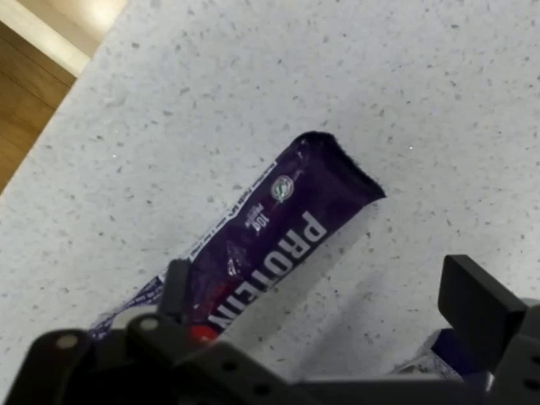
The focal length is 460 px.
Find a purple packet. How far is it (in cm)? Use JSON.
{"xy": [311, 191], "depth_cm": 17.0}
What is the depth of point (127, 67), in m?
0.174
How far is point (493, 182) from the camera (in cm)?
20.1
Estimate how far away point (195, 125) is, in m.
0.183
